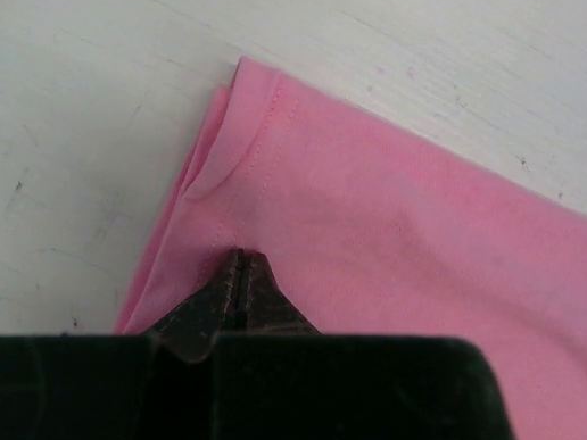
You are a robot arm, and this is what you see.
The depth at the spot at pixel [197, 216] is 6.0 in.
The spot at pixel [580, 179] lies at roughly 6.8 in from the camera.
Looking through the camera, the spot at pixel [11, 279] is about 5.5 in away.
Along the camera's viewing axis, the spot at pixel [82, 284] is 5.7 in out.
